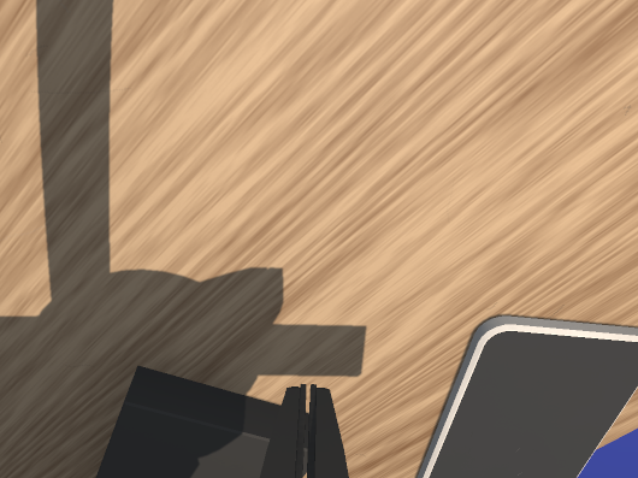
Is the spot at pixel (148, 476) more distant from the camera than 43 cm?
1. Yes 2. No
2
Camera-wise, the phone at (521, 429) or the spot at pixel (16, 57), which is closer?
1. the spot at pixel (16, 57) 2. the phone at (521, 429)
1
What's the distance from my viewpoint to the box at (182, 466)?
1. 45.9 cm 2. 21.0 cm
2
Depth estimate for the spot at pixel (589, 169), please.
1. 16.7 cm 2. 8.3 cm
1
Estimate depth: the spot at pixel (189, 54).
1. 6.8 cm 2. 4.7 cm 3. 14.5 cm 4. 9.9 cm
3
